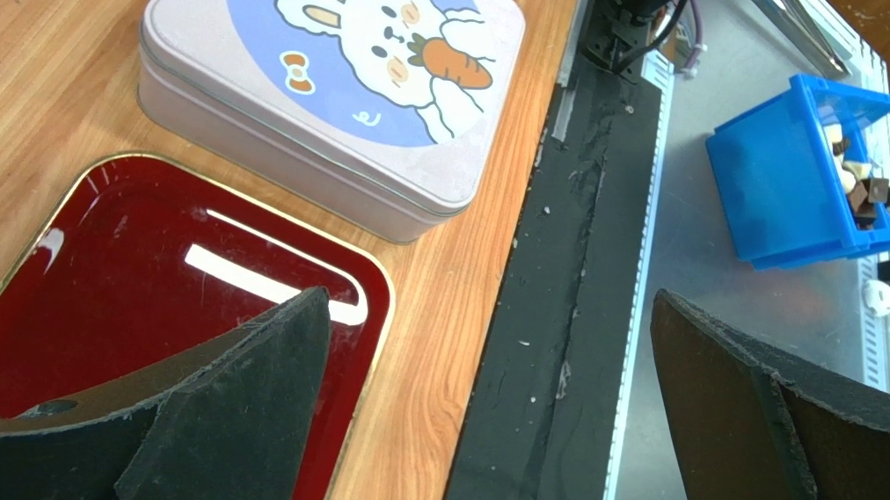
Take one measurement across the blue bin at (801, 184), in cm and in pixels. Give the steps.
True span ≈ 16.1 cm
Opposite edges: (791, 78), (846, 258)
Apparent span = √((846 - 791)² + (258 - 78)²) = 188 px
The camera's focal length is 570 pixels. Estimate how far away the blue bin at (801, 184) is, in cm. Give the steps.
Distance from the camera = focal length × true span / apparent span = 570 × 16.1 / 188 = 48.8 cm
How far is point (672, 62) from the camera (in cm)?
58.8
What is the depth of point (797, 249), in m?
0.504
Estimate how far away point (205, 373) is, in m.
0.088
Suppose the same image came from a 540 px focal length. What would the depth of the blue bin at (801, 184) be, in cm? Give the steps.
Distance from the camera = focal length × true span / apparent span = 540 × 16.1 / 188 = 46.2 cm
